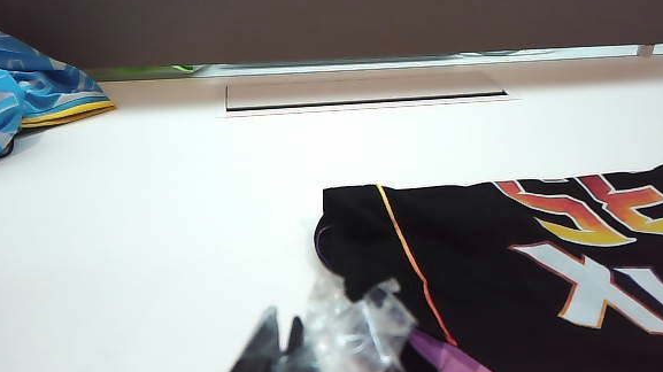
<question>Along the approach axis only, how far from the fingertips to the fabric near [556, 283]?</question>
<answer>0.172 m.</answer>
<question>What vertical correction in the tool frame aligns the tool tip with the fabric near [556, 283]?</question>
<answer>Down by 0.161 m.</answer>
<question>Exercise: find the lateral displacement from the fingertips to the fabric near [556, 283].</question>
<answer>Right by 0.144 m.</answer>
